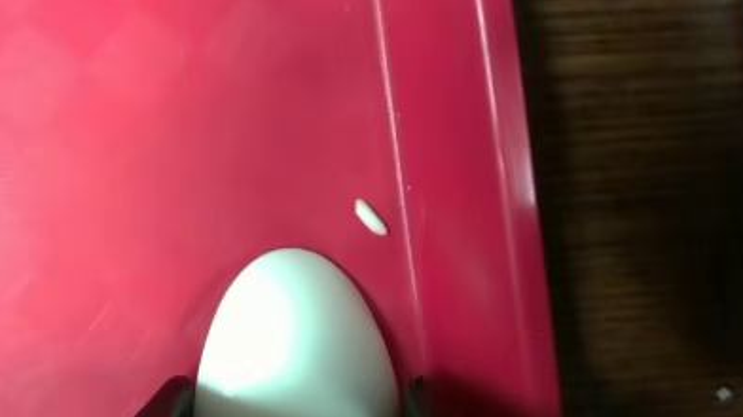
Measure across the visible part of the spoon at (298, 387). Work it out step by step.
True size ≈ 3.1 cm
Endpoints: (196, 387), (397, 387)
Size in the image = 397 − 196 = 201 px
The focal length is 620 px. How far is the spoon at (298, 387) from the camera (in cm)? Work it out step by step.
Depth = focal length × true size / size in the image = 620 × 3.1 / 201 = 9.6 cm
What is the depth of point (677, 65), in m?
0.104
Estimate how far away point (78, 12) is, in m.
0.099
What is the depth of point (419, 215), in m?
0.099
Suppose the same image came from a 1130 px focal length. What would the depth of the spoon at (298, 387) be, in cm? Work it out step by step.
Depth = focal length × true size / size in the image = 1130 × 3.1 / 201 = 17.4 cm
